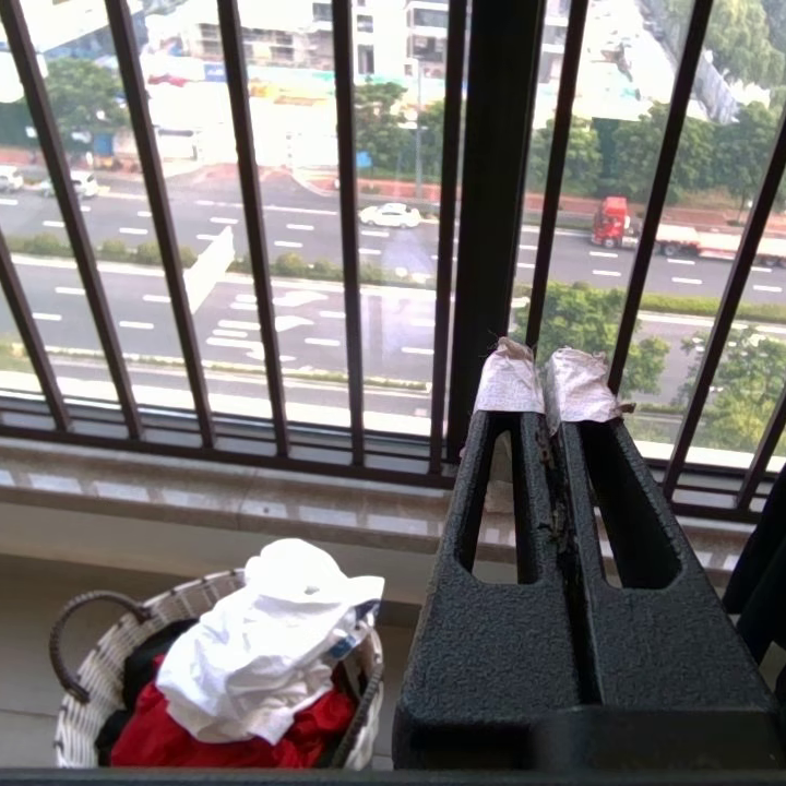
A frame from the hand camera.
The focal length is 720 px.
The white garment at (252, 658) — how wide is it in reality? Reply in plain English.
The estimated width of the white garment at (252, 658) is 164 millimetres.
